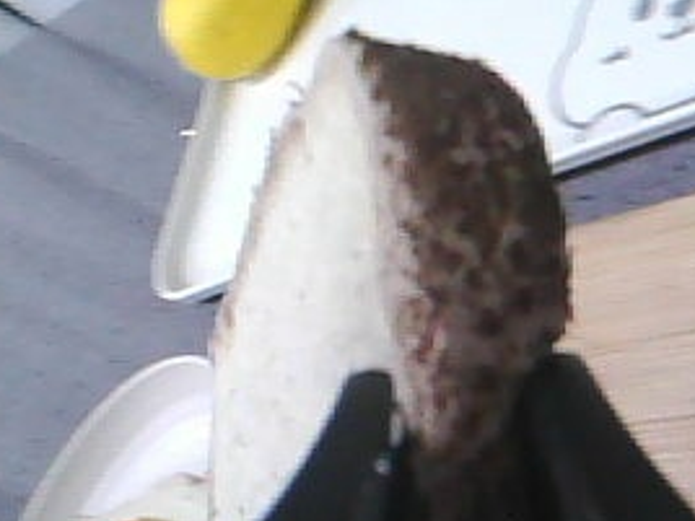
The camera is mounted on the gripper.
1. The point at (366, 366) is how far from the point at (68, 327)? (in centimeters) Roughly is fine.
56 cm
2. the depth at the point at (242, 47)? (in centimeters) Roughly is fine.
61 cm
3. How far away from the viewer does the point at (68, 327) sit? (in centimeters) Roughly is fine.
66 cm
